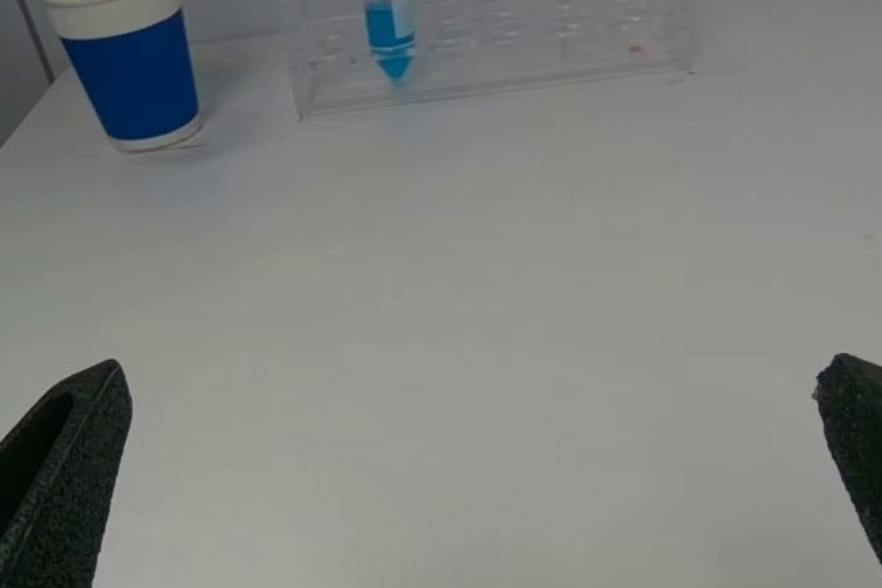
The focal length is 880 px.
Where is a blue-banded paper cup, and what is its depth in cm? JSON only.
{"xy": [114, 14], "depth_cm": 46.0}
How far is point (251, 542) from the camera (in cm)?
28.4
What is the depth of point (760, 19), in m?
0.546
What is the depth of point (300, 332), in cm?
36.3
